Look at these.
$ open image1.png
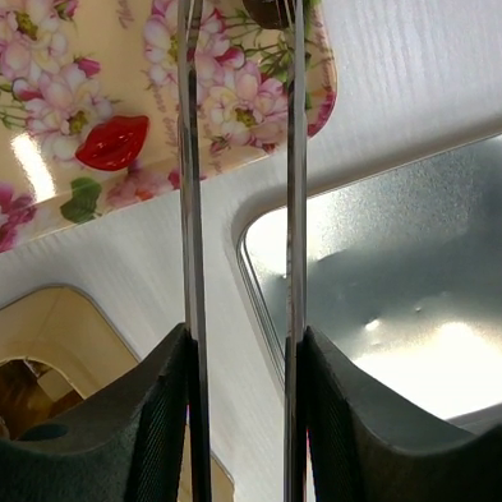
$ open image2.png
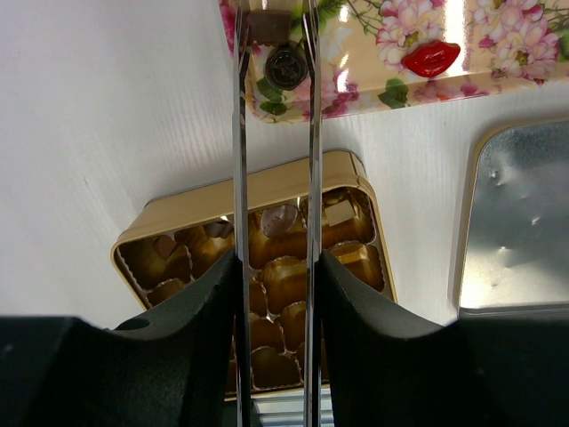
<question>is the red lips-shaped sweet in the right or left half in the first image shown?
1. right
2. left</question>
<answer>2</answer>
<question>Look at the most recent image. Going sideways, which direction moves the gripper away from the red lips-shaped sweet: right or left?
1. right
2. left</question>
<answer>2</answer>
